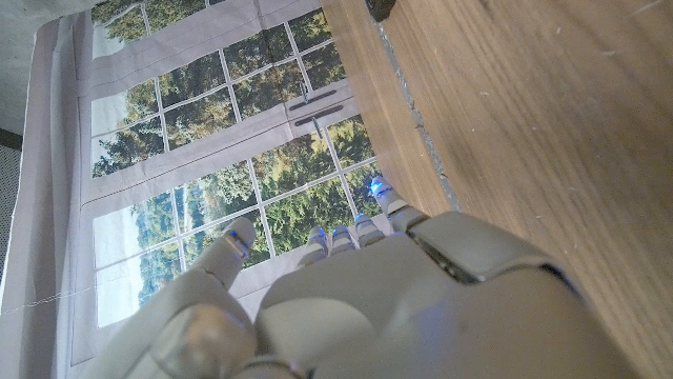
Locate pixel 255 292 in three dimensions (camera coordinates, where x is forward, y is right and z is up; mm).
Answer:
(490, -158, -186)

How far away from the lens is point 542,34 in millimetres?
116

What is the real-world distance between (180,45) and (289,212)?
1.882ft

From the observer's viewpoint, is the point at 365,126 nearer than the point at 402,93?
No

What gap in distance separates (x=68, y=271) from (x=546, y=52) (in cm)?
84.3

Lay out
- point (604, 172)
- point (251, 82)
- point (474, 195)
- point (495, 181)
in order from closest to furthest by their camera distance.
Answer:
point (604, 172) < point (495, 181) < point (474, 195) < point (251, 82)

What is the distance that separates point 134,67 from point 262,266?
26.28 inches

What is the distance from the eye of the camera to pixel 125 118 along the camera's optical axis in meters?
0.640

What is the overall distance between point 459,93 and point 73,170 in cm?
87.1

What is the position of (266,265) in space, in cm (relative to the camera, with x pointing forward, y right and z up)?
(50.3, -13.8, -13.9)

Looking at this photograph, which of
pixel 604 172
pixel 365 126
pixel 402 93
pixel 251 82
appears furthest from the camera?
pixel 251 82

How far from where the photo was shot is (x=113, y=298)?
50.8 centimetres

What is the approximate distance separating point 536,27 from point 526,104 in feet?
0.115

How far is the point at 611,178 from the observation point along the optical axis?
105 millimetres

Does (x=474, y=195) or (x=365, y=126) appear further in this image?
(x=365, y=126)

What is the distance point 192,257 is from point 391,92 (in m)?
0.506

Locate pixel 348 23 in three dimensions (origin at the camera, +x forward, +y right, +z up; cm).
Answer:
(43.7, 3.3, 29.2)

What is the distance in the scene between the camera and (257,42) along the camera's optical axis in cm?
65.3

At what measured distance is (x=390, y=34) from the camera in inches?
10.90

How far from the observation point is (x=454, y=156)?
0.222 m

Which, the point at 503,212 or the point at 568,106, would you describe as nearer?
the point at 568,106

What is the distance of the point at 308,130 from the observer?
57.5 cm

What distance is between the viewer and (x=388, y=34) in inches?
11.10
